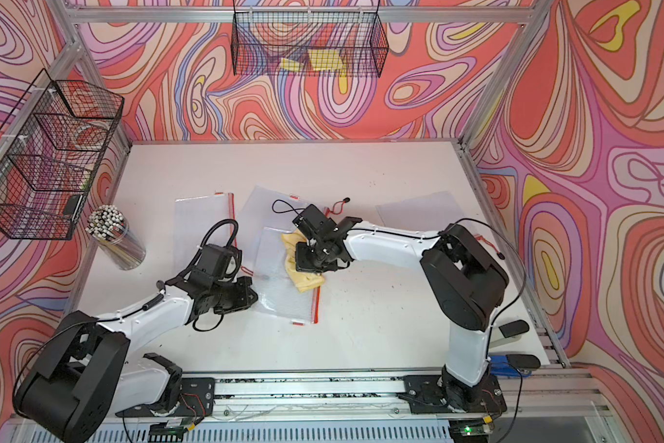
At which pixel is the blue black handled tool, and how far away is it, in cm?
(506, 370), 77.2 cm
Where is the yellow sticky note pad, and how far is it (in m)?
(321, 58), 0.915 m
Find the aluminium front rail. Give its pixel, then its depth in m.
(556, 395), 0.767 m
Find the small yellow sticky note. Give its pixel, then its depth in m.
(288, 64), 0.839 m
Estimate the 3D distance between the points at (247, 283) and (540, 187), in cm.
76.8
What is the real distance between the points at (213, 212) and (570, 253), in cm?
90.0
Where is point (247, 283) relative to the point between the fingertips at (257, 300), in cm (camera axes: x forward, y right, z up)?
-7.9, -1.7, 6.5
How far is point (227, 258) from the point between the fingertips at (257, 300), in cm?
19.7
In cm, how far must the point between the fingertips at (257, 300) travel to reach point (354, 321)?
24.0
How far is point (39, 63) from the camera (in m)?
0.831
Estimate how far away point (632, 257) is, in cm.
67.5
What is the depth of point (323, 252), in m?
0.712
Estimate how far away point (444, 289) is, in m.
0.498
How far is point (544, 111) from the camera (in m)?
0.892
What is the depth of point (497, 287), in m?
0.514
